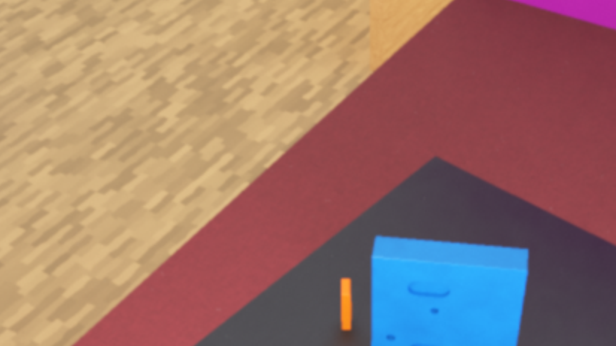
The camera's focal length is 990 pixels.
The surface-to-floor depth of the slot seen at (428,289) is 0.6 centimetres.
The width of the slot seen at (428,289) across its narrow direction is 2.1 centimetres.
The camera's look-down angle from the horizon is 39 deg.
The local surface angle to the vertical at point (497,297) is 0 deg.
